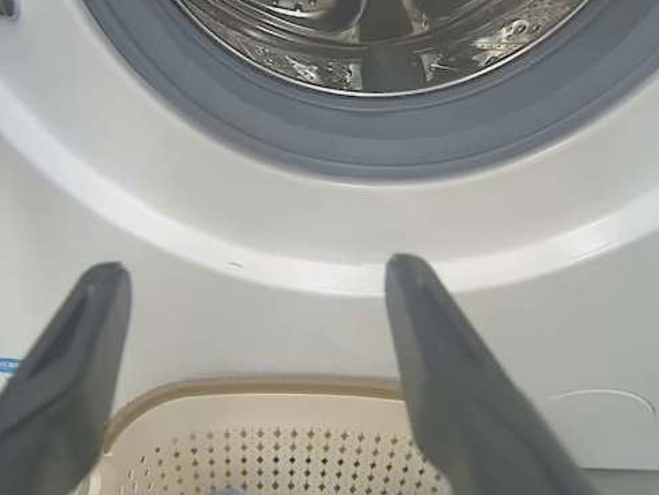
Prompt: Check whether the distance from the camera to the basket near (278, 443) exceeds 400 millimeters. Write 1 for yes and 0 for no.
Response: 1

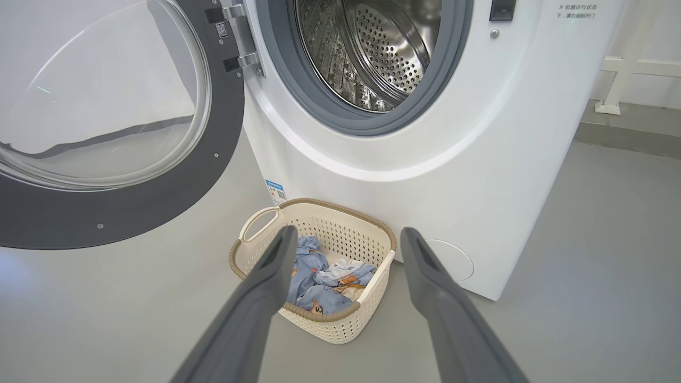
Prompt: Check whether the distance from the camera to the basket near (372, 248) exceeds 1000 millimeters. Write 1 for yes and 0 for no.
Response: 0

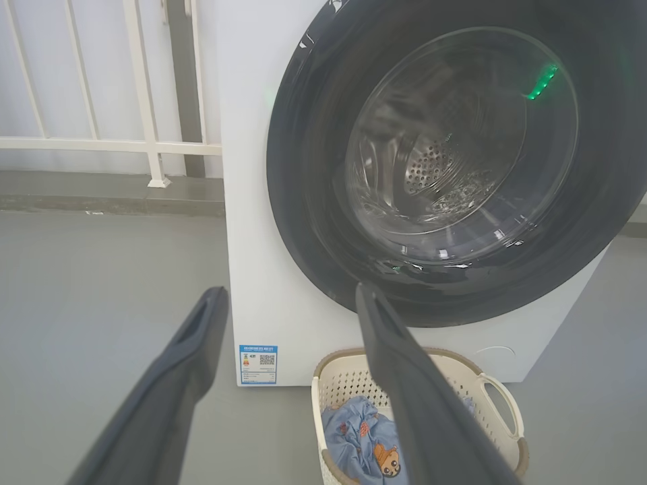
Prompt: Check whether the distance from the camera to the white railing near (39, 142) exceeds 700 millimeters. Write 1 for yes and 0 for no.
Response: 1

